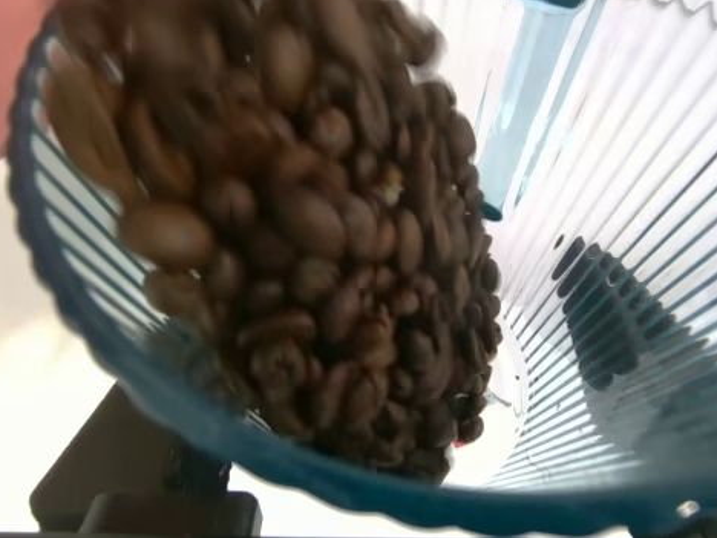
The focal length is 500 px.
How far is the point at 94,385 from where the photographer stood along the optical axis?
0.840 ft

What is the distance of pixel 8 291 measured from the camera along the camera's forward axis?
187 millimetres

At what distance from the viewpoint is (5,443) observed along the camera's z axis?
0.211 meters

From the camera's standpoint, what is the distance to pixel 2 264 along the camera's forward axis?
181 mm

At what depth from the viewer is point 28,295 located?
0.646 feet

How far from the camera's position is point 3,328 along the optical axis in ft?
0.626

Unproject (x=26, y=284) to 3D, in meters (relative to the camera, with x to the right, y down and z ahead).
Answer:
(-0.128, 0.006, 0.194)

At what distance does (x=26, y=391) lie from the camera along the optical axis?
0.213 metres

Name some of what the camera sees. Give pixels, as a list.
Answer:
- ribbed blue-grey cup (684, 193)
- solid (301, 239)

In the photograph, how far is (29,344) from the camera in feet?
0.674
